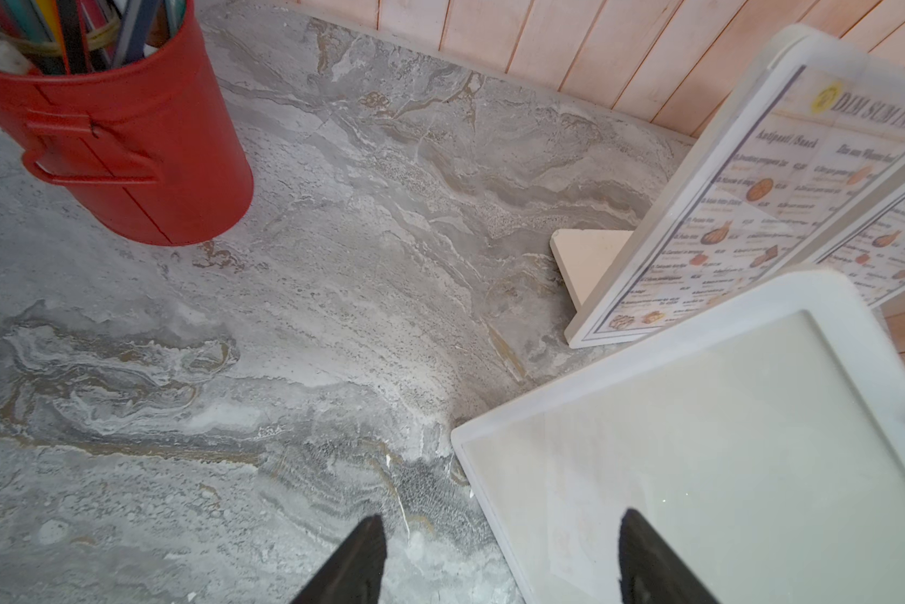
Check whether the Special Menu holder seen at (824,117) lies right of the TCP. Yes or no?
Yes.
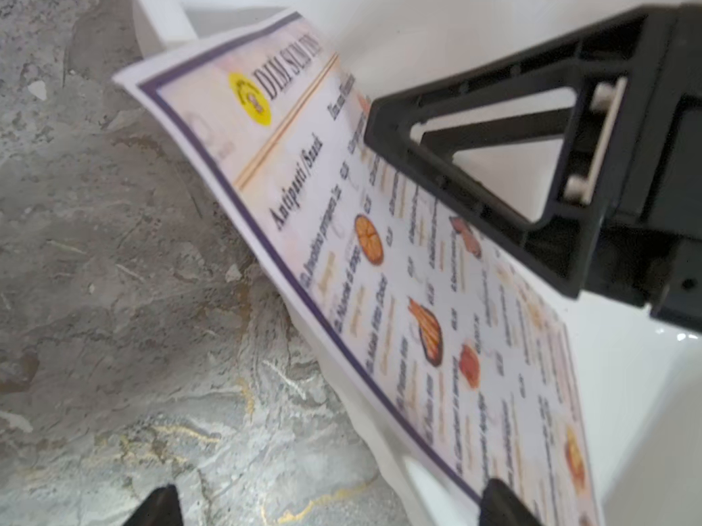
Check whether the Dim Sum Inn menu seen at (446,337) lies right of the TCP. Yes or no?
Yes.
